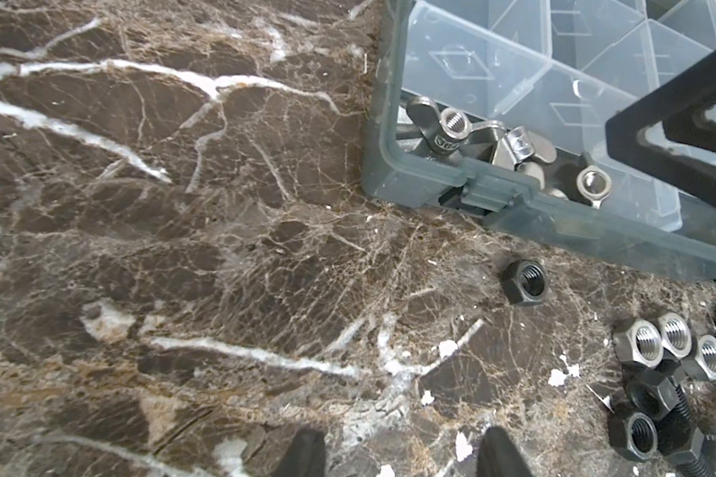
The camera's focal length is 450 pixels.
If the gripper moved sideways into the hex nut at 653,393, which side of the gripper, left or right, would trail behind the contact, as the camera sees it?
left
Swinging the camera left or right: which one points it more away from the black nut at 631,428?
left
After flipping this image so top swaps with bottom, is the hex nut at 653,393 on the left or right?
right
